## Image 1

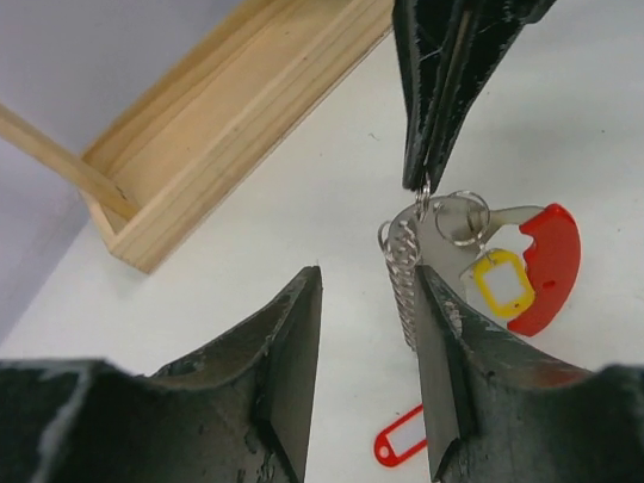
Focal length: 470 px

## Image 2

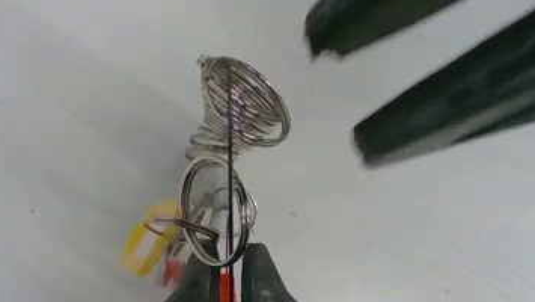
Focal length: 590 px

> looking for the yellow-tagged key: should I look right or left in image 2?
left
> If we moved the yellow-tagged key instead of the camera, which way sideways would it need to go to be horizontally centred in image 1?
left
